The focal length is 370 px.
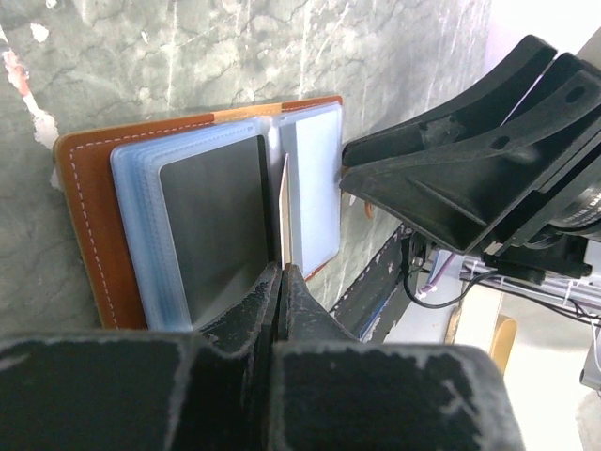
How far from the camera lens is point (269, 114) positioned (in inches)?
6.57

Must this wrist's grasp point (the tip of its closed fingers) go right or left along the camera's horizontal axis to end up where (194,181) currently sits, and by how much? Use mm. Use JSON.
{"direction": "left", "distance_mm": 38}

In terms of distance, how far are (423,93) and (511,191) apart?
7.63 inches

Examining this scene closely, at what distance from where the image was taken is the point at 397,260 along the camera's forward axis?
0.38m

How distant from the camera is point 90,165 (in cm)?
10.5

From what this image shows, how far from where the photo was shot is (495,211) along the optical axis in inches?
7.53

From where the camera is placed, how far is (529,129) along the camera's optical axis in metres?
0.17

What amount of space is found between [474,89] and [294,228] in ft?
0.43

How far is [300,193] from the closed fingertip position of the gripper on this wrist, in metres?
0.05

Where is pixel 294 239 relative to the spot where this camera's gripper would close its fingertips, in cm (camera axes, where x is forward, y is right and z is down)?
(4.8, -0.4, -1.3)

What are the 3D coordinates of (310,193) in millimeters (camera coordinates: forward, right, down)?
(196, 6, -19)

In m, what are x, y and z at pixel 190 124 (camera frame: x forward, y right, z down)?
(0.132, -0.039, -0.037)

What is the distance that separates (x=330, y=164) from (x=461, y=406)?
18.4 cm

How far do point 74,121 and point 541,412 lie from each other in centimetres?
112.8

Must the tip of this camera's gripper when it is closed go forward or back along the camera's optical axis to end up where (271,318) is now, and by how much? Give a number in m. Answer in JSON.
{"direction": "back", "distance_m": 0.059}

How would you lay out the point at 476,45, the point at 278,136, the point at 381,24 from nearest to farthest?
the point at 278,136 → the point at 381,24 → the point at 476,45

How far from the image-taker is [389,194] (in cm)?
20.7

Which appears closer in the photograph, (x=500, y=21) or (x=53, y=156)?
(x=53, y=156)

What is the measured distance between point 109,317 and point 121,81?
3.01 inches

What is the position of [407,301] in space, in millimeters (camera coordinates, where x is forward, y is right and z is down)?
(431, 126, 86)

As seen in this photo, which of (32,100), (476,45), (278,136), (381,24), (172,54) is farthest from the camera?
(476,45)

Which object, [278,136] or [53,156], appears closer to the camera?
[53,156]

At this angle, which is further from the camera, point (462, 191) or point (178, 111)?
point (462, 191)

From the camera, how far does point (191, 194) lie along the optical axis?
0.13 metres

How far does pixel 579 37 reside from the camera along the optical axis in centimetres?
51.1

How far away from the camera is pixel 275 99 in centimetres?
17.4

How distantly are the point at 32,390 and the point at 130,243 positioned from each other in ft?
0.31
